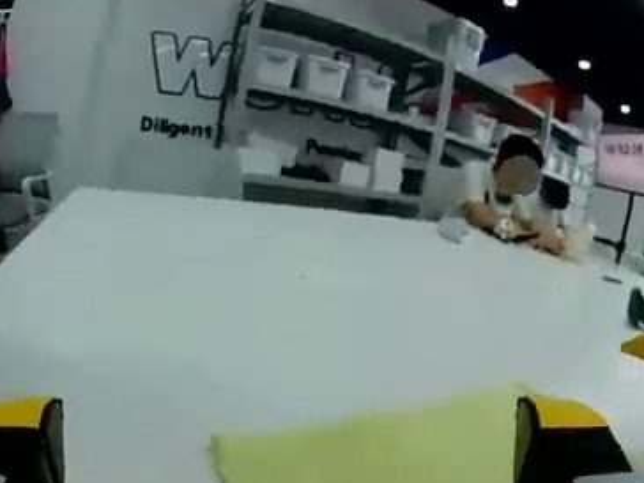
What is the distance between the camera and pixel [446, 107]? About 2.6 metres.
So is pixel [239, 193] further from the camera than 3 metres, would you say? No.
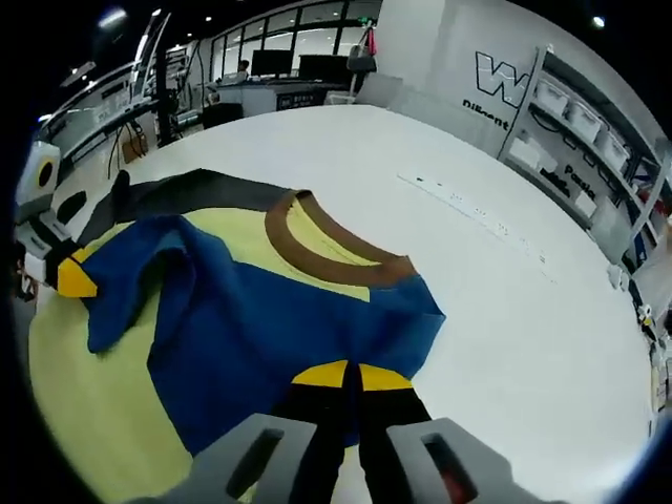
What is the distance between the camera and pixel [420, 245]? About 0.2 metres.
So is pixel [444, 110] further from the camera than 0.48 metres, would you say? Yes.
